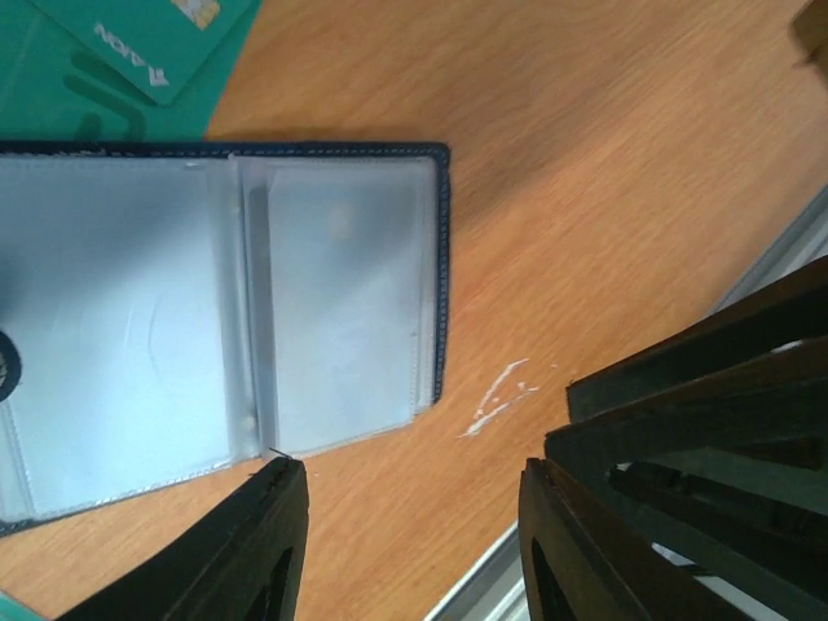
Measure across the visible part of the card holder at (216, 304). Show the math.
True size ≈ 9.7 cm
Edge pixels: (225, 145), (225, 466)
Size in pixels = 466 - 145 = 321 px
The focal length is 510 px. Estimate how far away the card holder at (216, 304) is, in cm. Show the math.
Distance from the camera = focal length · true size / size in pixels = 510 · 9.7 / 321 = 15.4 cm
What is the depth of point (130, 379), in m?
0.137
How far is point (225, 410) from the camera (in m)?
0.155
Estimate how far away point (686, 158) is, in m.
0.269
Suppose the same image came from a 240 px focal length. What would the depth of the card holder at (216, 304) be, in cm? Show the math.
Distance from the camera = focal length · true size / size in pixels = 240 · 9.7 / 321 = 7.3 cm
